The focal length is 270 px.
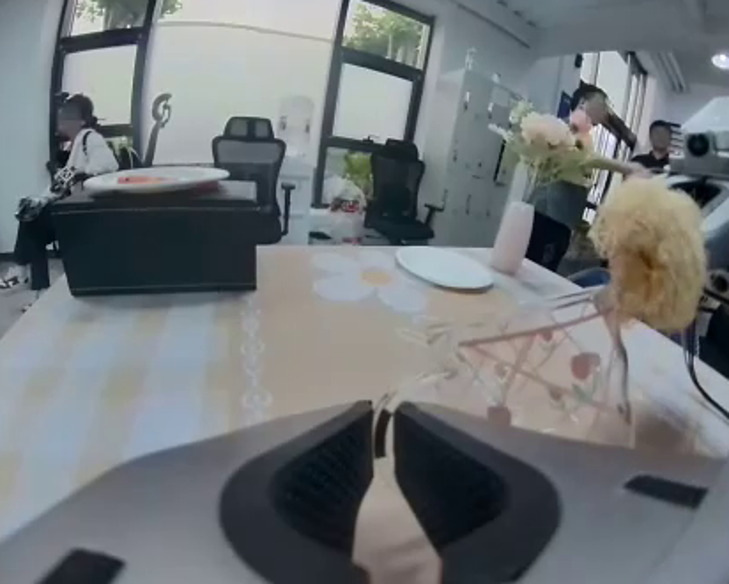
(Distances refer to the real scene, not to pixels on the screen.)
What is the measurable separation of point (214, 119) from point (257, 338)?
248.6 centimetres

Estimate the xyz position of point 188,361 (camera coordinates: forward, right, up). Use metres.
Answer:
(0.178, -0.130, -0.053)

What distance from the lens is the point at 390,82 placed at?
210.5 centimetres

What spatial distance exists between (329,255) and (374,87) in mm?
2519

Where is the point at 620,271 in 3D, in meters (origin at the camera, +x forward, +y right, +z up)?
(0.073, 0.093, 0.006)

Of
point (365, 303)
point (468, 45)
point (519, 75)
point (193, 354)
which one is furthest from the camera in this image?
point (519, 75)

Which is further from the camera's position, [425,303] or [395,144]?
[395,144]

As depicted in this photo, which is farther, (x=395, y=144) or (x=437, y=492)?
(x=395, y=144)

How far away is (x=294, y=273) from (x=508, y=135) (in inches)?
17.45

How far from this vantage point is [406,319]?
0.884 ft

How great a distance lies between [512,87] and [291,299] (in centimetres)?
328.8

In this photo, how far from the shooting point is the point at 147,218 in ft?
0.654

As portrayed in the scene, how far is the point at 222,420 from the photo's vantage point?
5.69 inches

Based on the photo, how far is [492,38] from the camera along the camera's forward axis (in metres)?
1.841

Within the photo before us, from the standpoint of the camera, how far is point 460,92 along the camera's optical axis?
172.0 cm

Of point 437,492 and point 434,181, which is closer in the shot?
point 437,492

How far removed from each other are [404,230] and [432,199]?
1.383 ft

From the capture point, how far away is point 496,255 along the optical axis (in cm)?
43.6

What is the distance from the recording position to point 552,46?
71.47 inches

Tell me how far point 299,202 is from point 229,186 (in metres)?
1.700

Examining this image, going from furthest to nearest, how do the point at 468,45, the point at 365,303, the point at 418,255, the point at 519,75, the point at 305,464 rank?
1. the point at 519,75
2. the point at 468,45
3. the point at 418,255
4. the point at 365,303
5. the point at 305,464

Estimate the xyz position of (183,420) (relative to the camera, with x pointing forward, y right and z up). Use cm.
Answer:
(13.8, -10.9, -7.8)

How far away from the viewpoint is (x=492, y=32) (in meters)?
1.813
